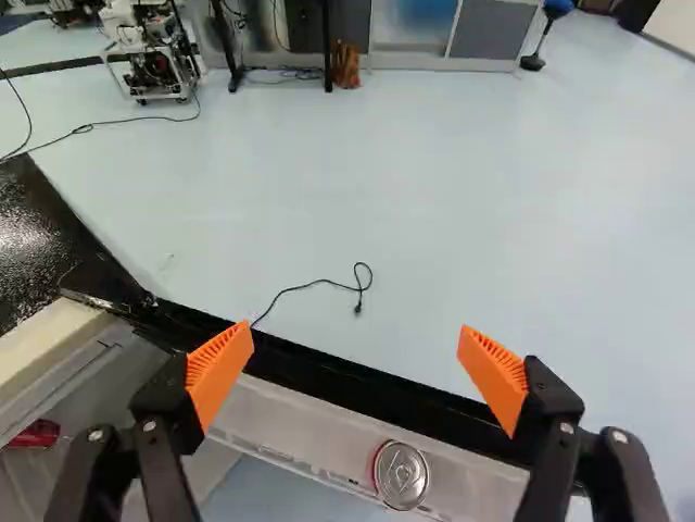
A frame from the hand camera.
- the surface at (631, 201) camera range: 172.4 cm
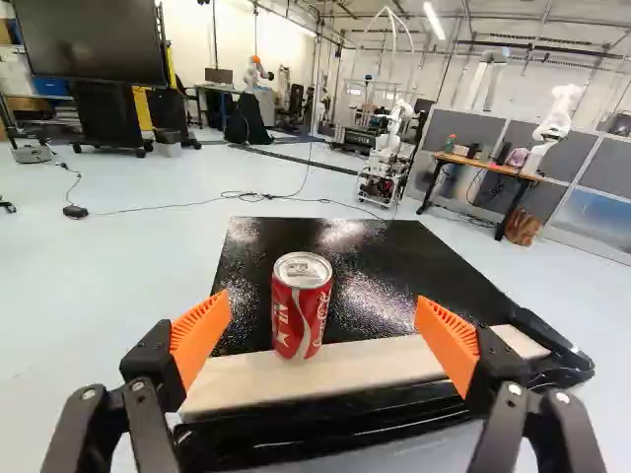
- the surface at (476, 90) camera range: 302.7 cm
